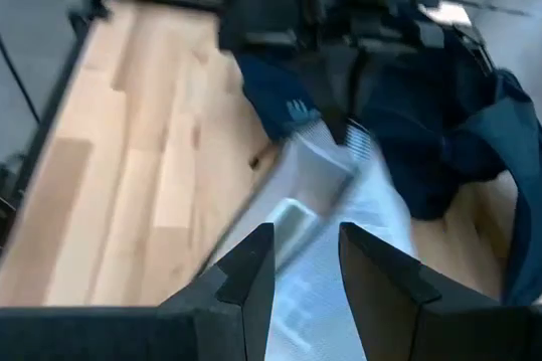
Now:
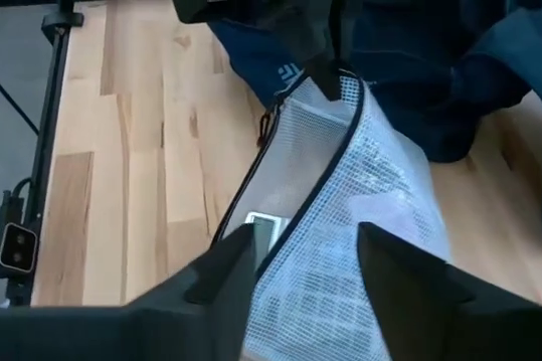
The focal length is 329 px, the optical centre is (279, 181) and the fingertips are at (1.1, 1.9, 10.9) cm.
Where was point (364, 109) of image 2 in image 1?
[365, 159]
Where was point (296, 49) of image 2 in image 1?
[316, 94]
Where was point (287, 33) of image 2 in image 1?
[308, 77]
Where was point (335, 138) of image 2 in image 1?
[332, 178]
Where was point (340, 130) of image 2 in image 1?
[338, 172]
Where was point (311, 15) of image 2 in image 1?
[331, 66]
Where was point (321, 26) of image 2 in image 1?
[340, 78]
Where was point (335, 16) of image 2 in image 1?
[355, 73]
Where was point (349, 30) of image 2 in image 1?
[367, 88]
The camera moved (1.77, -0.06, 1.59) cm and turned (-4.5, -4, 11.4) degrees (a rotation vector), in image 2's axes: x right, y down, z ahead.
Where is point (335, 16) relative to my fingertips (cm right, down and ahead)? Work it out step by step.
In image 1: (355, 73)
Lens distortion: small
Corrected for the turn = (355, 73) rotated by (4.5, 4, -11.4) degrees = (355, 26)
Disparity in x = 355 - 335 = 20 px
Pixels from centre = 355 - 279 = 76 px
Depth = (focal length * move right - pixels from centre * move ahead) / disparity = (329 * 1.77 - 76 * 1.59) / 20 = (582.33 - 120.84) / 20 = 461.49 / 20 = 23.1 cm
Right of the camera = (x - centre x) * depth / focal length = (335 - 279) * 23.1 / 329 = 3.9 cm
Down from the camera = (y - centre y) * depth / focal length = (16 - 181) * 23.1 / 329 = -11.6 cm
Offset = (right, down, depth) - fingertips = (3.9, -11.6, 23.1) - (1.1, 1.9, 10.9) = (2.8, -13.5, 12.2) cm
Between the fingers? no
